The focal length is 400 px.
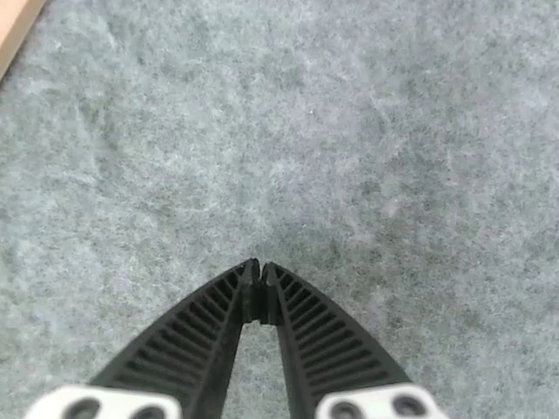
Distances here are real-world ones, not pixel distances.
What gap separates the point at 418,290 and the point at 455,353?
30mm

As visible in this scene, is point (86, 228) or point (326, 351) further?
point (86, 228)

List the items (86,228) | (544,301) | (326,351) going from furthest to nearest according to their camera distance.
(544,301)
(86,228)
(326,351)

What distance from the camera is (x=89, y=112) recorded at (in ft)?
0.50

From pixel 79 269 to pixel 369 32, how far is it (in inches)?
5.96

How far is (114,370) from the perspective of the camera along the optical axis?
84 millimetres

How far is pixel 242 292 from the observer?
0.12 metres

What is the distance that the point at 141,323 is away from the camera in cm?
15.0

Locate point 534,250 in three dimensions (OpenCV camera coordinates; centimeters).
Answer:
(11.3, 2.0, 17.4)

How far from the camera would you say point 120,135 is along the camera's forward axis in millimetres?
154

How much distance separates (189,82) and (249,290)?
0.09 meters

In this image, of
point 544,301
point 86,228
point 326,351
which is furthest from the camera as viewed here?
point 544,301

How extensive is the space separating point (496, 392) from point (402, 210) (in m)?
0.09

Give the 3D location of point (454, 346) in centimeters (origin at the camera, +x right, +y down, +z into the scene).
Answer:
(7.4, 5.9, 16.6)

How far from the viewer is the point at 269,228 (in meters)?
0.16

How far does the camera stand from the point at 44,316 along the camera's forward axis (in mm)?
145

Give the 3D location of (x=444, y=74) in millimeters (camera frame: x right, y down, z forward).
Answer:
(74, -57, 174)

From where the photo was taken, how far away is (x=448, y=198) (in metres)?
0.17

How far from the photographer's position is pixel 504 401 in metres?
0.17

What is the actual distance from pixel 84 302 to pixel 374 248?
11.4 cm

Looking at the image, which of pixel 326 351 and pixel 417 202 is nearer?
pixel 326 351

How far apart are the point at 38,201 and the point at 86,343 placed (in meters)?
0.06
